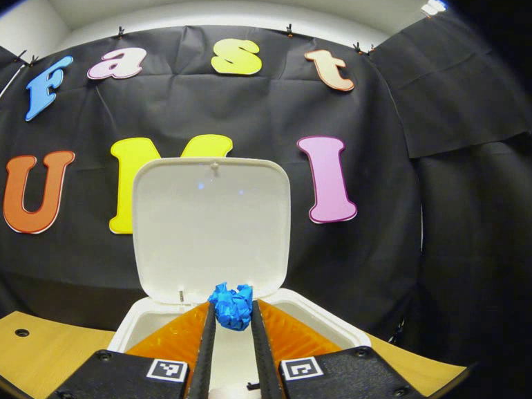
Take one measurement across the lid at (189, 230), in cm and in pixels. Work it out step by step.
Real size ≈ 18.6 cm
Endpoints: (133, 230), (289, 230)
Apparent size = 289 − 133 = 156 px
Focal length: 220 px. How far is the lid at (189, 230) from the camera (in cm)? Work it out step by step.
Distance from the camera = focal length × real size / apparent size = 220 × 18.6 / 156 = 26.2 cm
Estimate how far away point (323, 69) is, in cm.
65.8
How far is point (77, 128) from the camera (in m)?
0.485
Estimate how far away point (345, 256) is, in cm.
60.2
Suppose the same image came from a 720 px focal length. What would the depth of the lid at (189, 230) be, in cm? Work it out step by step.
Distance from the camera = focal length × real size / apparent size = 720 × 18.6 / 156 = 85.8 cm
